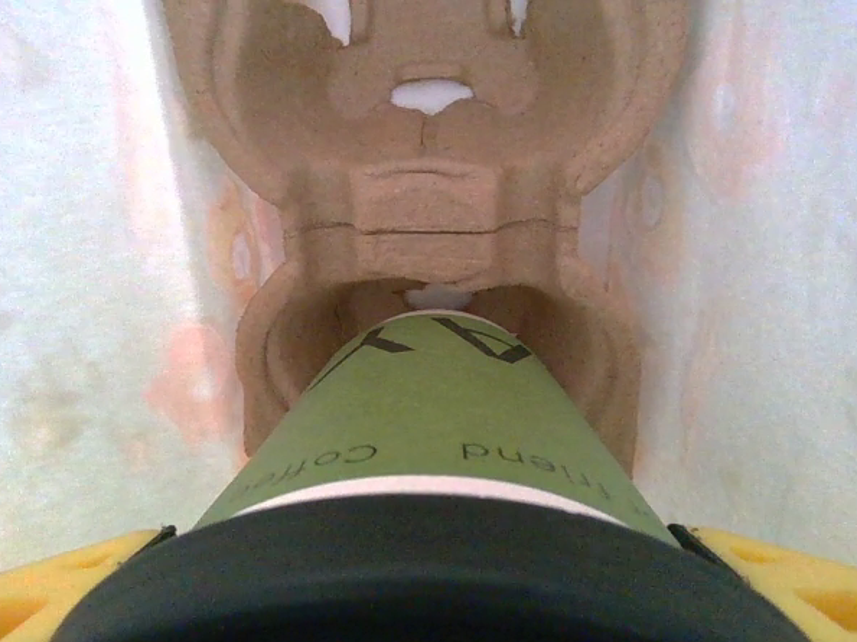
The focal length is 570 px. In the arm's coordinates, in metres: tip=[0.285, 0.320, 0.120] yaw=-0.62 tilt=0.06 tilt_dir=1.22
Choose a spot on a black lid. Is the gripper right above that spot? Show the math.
Black lid: at (398, 592)
Going straight down, the gripper lands at: (421, 326)
Error right in the picture ≈ -0.001 m
Error up in the picture ≈ 0.027 m (measured parallel to the ground, though from here the point appears below the landing spot)
Picture right, in the arm's axes = (cos(yaw), sin(yaw)) = (cos(-0.62), sin(-0.62)) = (0.814, -0.581)
Picture up, in the arm's axes = (-sin(yaw), cos(yaw)) = (0.581, 0.814)
Move = error right × picture right + error up × picture up = -0.001 × (0.814, -0.581) + 0.027 × (0.581, 0.814) = (0.015, 0.023) m
Goal = tip + move = (0.285, 0.320) + (0.015, 0.023) = (0.300, 0.343) m
Distance to move = √(0.015² + 0.023²) = 0.027 m
Lined up (within 0.02 m)? 0.027 ≥ 0.02, so no
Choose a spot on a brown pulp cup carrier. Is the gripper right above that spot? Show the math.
Brown pulp cup carrier: at (396, 198)
Going straight down, the gripper lands at: (421, 326)
Error right in the picture ≈ -0.006 m
Error up in the picture ≈ 0.048 m
Picture right, in the arm's axes = (cos(yaw), sin(yaw)) = (cos(-0.62), sin(-0.62)) = (0.814, -0.581)
Picture up, in the arm's axes = (-sin(yaw), cos(yaw)) = (0.581, 0.814)
Move = error right × picture right + error up × picture up = -0.006 × (0.814, -0.581) + 0.048 × (0.581, 0.814) = (0.023, 0.043) m
Goal = tip + move = (0.285, 0.320) + (0.023, 0.043) = (0.308, 0.363) m
Distance to move = √(0.023² + 0.043²) = 0.049 m
Lined up (within 0.02 m)? 0.049 ≥ 0.02, so no
